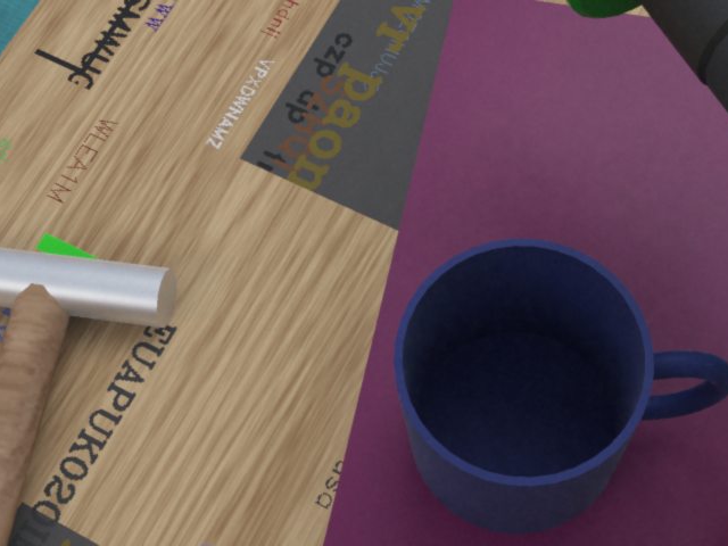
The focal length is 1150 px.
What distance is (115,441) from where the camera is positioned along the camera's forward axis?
506mm

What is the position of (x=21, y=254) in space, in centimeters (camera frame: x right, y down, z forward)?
(-15.3, -0.8, 51.8)

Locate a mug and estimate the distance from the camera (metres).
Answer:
(532, 382), 0.494 metres

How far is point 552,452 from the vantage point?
48.2 cm

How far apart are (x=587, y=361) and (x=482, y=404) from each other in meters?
0.049

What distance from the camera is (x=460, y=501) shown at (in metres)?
0.443

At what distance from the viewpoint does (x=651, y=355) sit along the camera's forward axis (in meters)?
0.395

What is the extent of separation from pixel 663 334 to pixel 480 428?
0.092 metres

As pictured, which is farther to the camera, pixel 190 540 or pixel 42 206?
pixel 42 206

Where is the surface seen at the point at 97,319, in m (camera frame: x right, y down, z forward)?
(-0.120, 0.021, 0.519)

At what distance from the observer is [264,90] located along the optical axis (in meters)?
0.567

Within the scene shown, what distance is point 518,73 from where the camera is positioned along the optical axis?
1.826ft

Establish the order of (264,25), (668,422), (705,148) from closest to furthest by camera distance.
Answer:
(668,422), (705,148), (264,25)

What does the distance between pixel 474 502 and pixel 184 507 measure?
0.135m

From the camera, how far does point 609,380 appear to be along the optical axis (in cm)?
47.7

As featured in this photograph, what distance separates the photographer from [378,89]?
561 millimetres

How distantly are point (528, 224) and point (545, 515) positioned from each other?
14.5 cm
